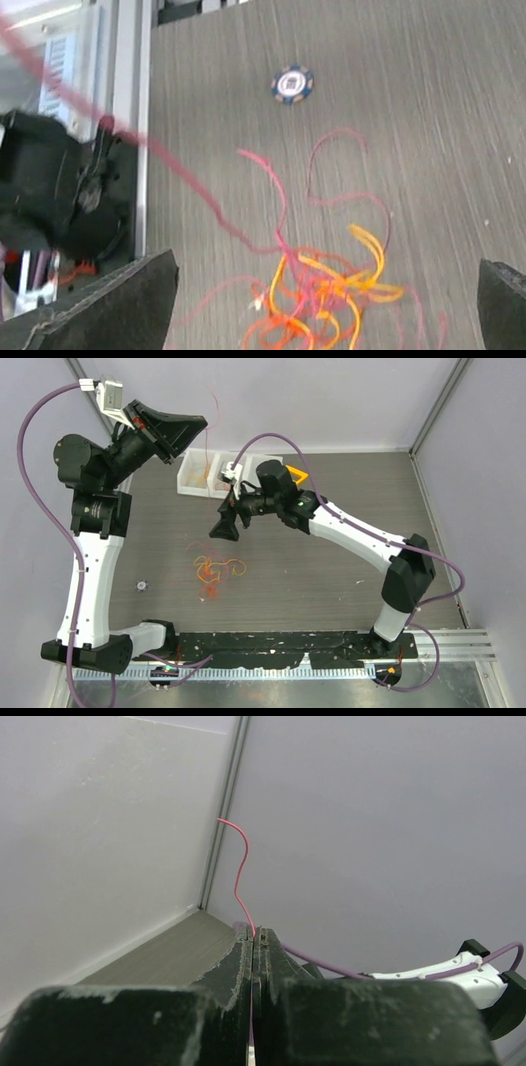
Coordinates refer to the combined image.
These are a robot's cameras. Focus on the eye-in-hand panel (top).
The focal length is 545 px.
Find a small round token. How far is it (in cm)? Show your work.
Pixel: (294, 84)
Endpoints: (273, 94), (313, 74)
Size in the image = √((313 - 273)² + (94 - 74)²) = 45 px
Actual size ≈ 4.2 cm
Distance = focal length × actual size / size in the image = 545 × 4.2 / 45 = 50.9 cm
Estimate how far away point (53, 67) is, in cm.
59.2
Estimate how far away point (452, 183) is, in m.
0.43
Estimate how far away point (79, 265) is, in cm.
46.6
